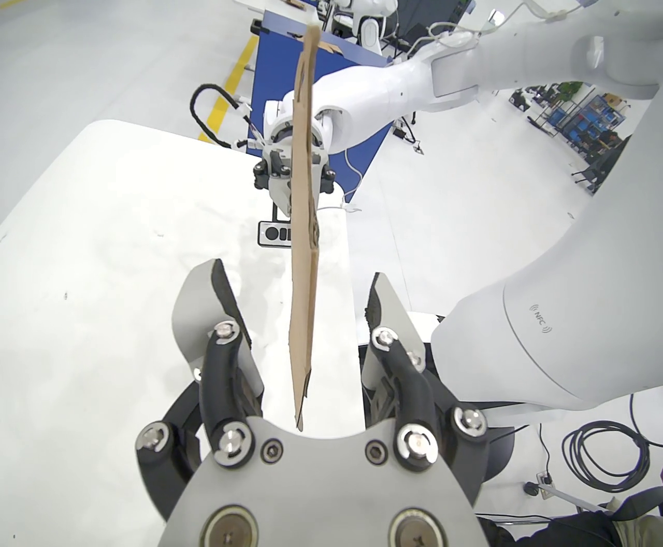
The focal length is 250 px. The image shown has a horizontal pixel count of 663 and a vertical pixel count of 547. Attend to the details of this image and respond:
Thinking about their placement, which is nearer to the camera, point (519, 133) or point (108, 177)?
point (108, 177)

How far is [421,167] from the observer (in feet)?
8.218

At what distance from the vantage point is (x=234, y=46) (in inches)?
98.88

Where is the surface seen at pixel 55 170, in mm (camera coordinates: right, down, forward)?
(-490, -200, 413)

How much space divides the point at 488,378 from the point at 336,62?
112.7 centimetres

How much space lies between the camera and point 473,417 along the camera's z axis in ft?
0.241

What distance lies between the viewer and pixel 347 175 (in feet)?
4.494

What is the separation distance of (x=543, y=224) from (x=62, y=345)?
13.291 ft

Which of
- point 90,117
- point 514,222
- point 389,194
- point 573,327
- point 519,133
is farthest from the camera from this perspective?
point 519,133

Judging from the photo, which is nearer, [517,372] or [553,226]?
[517,372]

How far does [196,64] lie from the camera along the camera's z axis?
6.850 feet

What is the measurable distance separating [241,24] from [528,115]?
6179 millimetres

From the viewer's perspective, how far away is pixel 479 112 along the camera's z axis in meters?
4.411

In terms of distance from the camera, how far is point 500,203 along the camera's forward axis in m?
2.725

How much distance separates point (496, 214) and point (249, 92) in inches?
105.96

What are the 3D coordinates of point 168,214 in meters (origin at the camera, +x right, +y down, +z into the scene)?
(-0.287, -0.121, 0.450)

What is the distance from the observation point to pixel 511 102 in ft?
17.634

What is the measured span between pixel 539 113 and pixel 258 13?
6069 millimetres

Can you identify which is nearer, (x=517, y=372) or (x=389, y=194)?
(x=517, y=372)

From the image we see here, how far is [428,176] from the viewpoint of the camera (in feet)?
7.992

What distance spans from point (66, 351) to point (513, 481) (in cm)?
192.8

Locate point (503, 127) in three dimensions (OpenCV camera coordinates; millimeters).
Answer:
(3379, -2858, 4421)

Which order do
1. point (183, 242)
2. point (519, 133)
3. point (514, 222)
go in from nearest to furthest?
point (183, 242) < point (514, 222) < point (519, 133)
